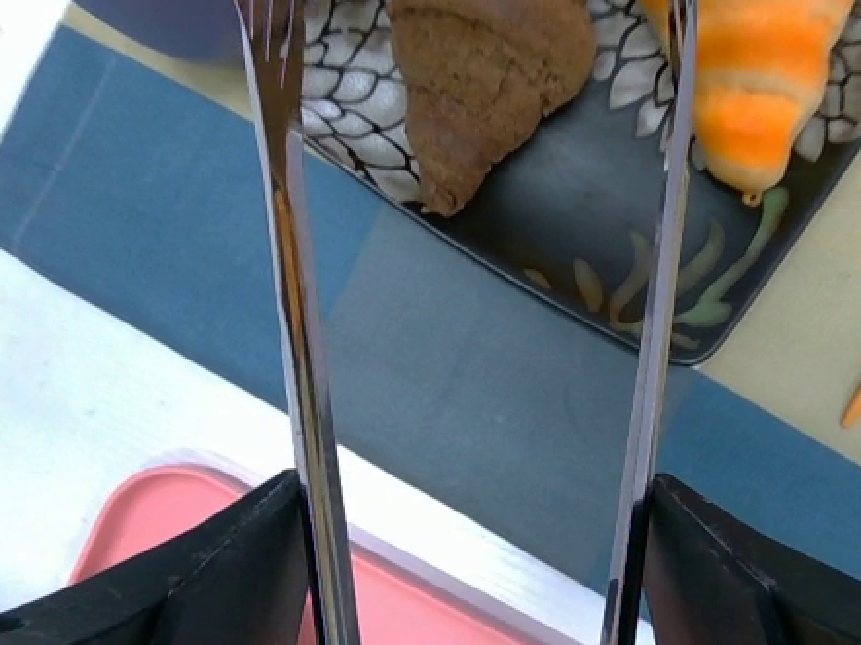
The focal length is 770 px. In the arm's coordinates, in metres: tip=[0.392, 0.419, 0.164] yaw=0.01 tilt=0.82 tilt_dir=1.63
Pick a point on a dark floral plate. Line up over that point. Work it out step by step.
Dark floral plate: at (563, 215)
Spot straight below the gripper: (501, 416)
Offset right in the picture ≈ 0.024 m
Offset up in the picture ≈ 0.076 m
Picture right, in the arm's axes = (cos(yaw), sin(yaw)) = (cos(0.01), sin(0.01)) = (1.000, 0.010)
Picture up, in the arm's axes = (-sin(yaw), cos(yaw)) = (-0.010, 1.000)
Move = offset right · picture right + offset up · picture up = 0.024 · (1.000, 0.010) + 0.076 · (-0.010, 1.000) = (0.023, 0.076) m
Goal = tip + move = (0.392, 0.419) + (0.023, 0.076) = (0.415, 0.495) m
Length of the move = √(0.023² + 0.076²) = 0.079 m
Lined up to begin with (within 0.02 m)? 0.079 ≥ 0.02, so no
